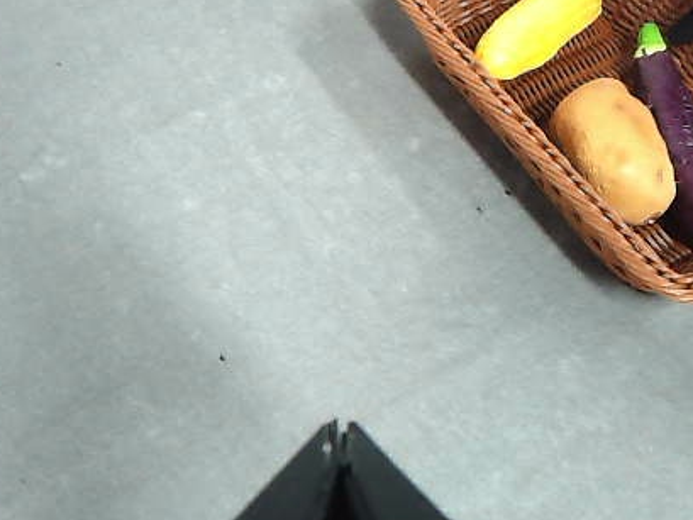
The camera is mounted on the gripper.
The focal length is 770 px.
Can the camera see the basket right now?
Yes.
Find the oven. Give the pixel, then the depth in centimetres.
I can't find the oven in this picture.
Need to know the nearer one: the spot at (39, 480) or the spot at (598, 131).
The spot at (39, 480).
